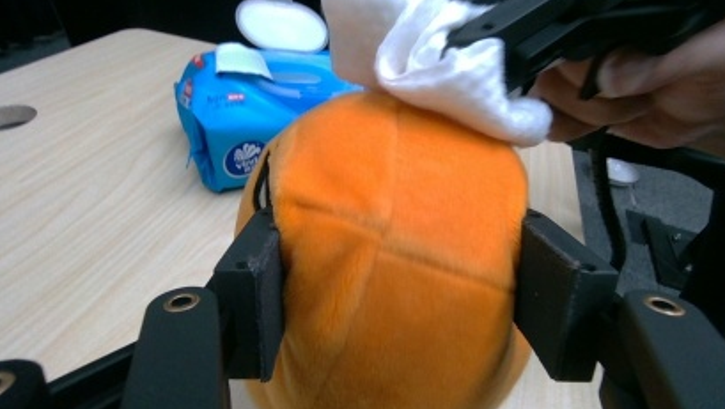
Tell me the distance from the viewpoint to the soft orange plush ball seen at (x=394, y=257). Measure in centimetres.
The camera sees the soft orange plush ball seen at (x=394, y=257) at a depth of 7.9 centimetres.
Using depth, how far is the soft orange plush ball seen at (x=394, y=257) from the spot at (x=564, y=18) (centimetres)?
The distance from the soft orange plush ball seen at (x=394, y=257) to the spot at (x=564, y=18) is 8.3 centimetres.
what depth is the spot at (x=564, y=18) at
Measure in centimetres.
The spot at (x=564, y=18) is at a depth of 10.5 centimetres.
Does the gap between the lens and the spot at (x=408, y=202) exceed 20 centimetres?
nope
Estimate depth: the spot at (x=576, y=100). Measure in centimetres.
In camera coordinates, the spot at (x=576, y=100) has a depth of 16.4 centimetres.
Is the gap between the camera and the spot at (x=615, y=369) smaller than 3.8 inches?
yep
